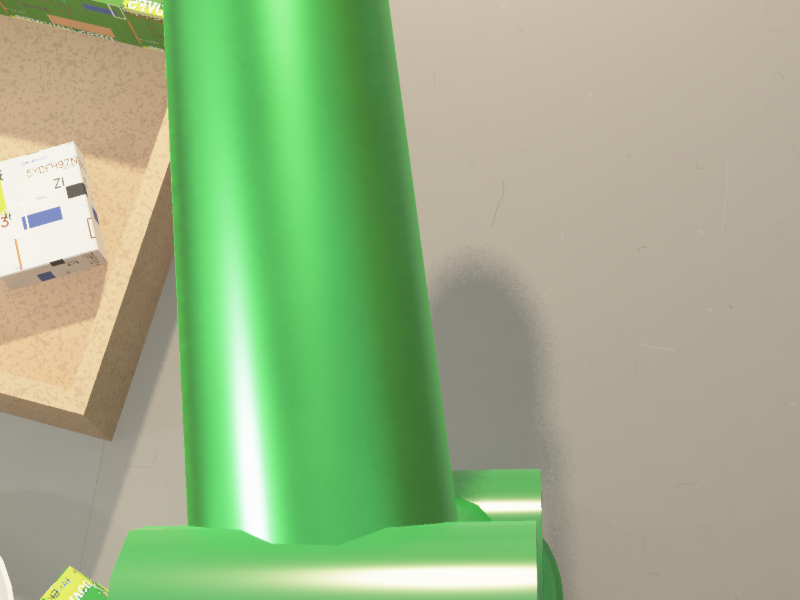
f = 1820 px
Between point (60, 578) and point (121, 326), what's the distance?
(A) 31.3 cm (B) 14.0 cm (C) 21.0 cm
(C) 21.0 cm
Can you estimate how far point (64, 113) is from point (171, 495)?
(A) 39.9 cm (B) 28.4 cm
(B) 28.4 cm
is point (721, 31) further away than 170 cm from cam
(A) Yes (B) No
(B) No
